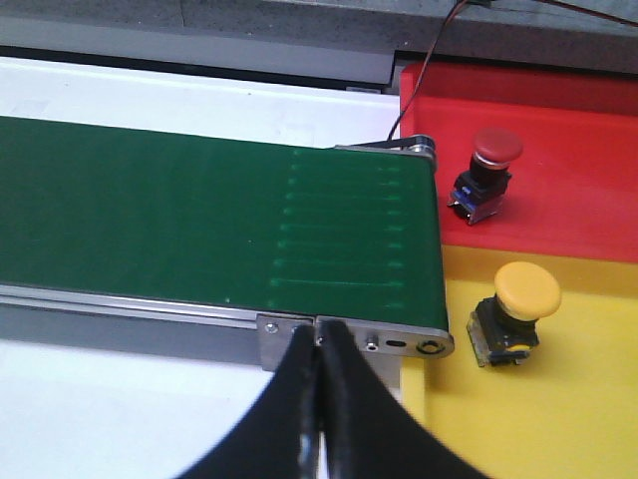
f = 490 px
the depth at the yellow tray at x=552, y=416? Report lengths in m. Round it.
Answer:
0.31 meters
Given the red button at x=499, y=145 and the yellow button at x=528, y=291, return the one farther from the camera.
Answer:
The red button
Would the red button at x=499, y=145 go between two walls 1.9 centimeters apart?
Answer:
Nope
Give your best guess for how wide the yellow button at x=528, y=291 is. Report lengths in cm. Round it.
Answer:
4 centimeters
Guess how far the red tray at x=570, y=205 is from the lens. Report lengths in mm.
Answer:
436 millimeters
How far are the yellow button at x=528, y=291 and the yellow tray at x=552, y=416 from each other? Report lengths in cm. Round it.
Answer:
9 centimeters
